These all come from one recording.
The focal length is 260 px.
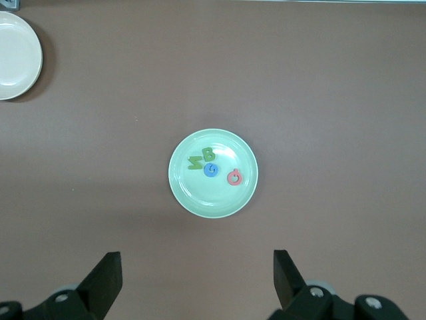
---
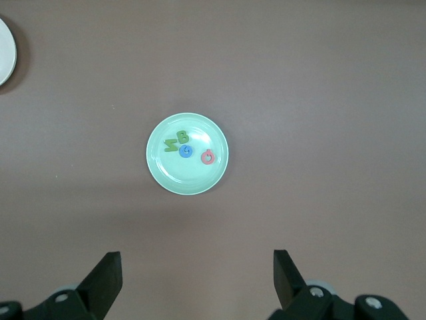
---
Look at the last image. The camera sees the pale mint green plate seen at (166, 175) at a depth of 637 millimetres.
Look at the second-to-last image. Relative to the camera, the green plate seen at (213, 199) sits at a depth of 588 millimetres.
